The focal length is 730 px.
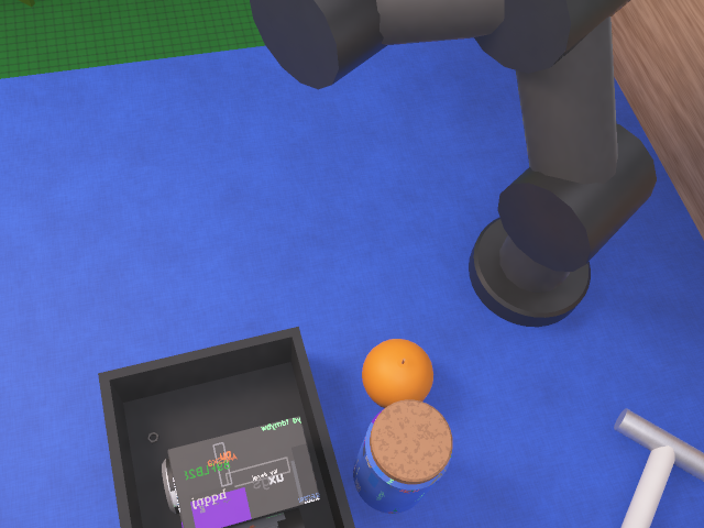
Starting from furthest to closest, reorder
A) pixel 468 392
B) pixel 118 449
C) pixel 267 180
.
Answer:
pixel 267 180 > pixel 468 392 > pixel 118 449

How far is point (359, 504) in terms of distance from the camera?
0.748 meters

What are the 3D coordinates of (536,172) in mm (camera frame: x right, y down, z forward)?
(176, -88, 700)

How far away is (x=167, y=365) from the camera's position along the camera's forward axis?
0.721m

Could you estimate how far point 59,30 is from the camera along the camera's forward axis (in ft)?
6.153

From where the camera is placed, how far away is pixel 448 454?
2.080 ft

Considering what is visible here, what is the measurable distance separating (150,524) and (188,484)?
13.9cm

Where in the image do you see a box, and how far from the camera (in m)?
[243,475], 0.624 m

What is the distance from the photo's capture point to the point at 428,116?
39.28 inches

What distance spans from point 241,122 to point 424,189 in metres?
0.255

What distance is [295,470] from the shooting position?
0.633 m

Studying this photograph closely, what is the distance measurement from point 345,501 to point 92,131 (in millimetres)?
568

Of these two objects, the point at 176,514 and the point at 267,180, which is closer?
the point at 176,514

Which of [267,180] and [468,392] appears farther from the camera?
[267,180]

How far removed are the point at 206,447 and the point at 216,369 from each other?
14.8cm

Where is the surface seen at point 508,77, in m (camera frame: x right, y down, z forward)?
(0.224, -0.266, 1.045)

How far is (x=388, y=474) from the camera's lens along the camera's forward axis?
627 mm

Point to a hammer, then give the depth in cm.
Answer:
[660, 465], 76.8 cm

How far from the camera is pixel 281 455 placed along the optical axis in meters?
0.634

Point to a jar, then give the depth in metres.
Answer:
[402, 455], 0.630 metres
